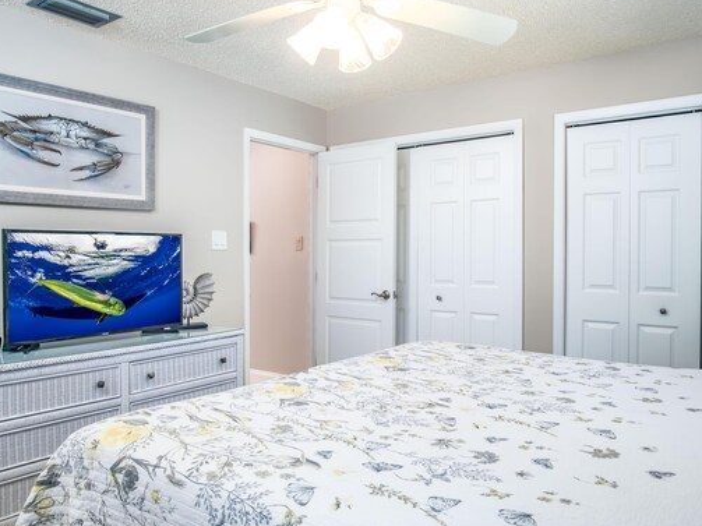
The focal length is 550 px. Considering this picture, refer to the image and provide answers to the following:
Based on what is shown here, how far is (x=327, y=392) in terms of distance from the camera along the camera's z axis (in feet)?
5.67

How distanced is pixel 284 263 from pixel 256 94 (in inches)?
61.6

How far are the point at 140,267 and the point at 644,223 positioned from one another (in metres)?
2.94

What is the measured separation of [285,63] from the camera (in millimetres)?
3522

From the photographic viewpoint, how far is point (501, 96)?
12.3 ft

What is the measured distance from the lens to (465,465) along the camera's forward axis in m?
1.13

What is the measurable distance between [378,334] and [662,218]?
80.6 inches

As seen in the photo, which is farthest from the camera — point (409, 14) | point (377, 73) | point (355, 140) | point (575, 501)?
point (355, 140)

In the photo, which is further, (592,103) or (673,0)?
(592,103)

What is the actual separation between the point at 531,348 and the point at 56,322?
9.17ft

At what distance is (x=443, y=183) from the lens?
4.01 m

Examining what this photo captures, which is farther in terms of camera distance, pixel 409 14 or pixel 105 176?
pixel 105 176

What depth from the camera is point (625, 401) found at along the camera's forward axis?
1621 mm

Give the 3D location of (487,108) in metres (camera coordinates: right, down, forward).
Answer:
(0.95, -1.07, 3.79)

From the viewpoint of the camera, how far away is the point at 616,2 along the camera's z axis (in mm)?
2629

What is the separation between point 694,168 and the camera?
10.1 feet

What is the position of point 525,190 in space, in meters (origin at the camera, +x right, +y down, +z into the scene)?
(1.17, -0.49, 3.64)

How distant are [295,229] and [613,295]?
271 cm

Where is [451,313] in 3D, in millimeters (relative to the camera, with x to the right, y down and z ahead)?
(734, 368, 3945)

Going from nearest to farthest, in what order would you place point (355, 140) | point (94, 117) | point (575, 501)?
point (575, 501), point (94, 117), point (355, 140)

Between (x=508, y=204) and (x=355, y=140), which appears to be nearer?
(x=508, y=204)

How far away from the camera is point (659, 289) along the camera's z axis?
3190 millimetres

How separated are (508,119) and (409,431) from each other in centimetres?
289
